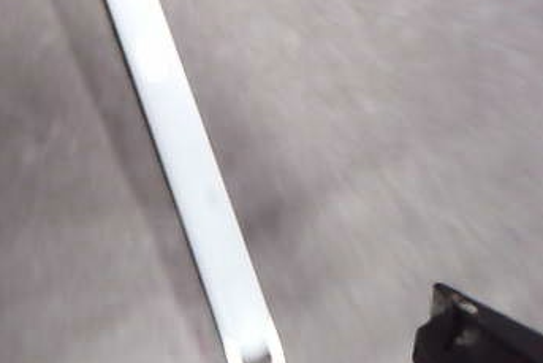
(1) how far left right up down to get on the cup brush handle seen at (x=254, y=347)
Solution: right by 2.4 centimeters, down by 7.8 centimeters
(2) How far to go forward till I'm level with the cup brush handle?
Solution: approximately 10.1 centimeters
